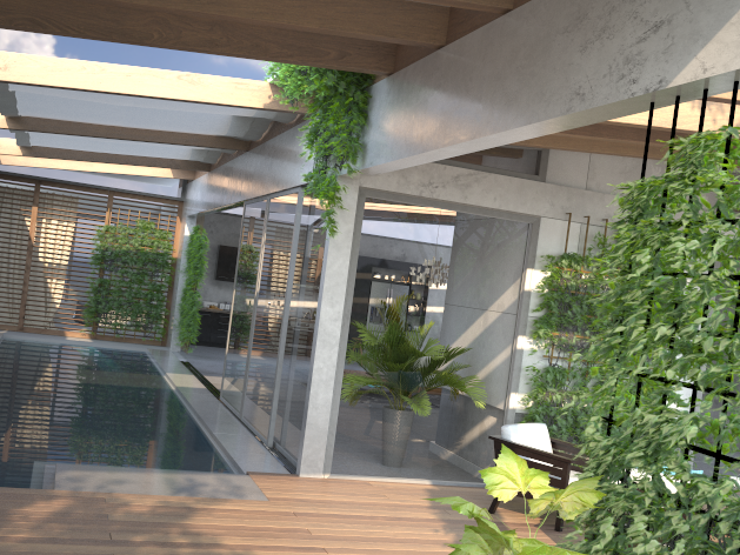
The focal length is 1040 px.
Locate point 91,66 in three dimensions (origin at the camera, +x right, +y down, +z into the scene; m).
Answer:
(-2.58, -1.96, 10.05)

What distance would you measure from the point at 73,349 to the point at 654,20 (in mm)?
17012

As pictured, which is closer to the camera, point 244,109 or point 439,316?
point 439,316

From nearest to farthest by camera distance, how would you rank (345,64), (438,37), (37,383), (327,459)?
1. (438,37)
2. (345,64)
3. (327,459)
4. (37,383)

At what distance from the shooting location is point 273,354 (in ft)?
36.9

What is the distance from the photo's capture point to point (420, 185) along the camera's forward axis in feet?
31.5

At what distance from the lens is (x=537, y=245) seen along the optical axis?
994 cm

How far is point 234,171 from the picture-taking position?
1564cm

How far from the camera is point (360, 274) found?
9523 mm

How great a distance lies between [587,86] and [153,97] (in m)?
6.28

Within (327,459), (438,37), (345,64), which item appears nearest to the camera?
(438,37)

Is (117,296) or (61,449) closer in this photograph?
(61,449)

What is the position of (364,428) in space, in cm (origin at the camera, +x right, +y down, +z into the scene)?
(-5, 139, 956)

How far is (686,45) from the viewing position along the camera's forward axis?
4019 mm

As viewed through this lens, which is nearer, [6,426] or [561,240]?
[561,240]

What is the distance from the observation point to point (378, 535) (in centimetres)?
746

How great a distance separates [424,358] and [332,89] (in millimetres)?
2652

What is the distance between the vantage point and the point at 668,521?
382cm

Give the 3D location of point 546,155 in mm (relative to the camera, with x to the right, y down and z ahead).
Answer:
(1691, -1167, 9946)

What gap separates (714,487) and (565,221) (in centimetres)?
658

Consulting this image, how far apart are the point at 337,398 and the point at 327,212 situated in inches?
67.4

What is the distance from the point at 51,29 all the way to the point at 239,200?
7426 millimetres

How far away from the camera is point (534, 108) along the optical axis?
17.6ft
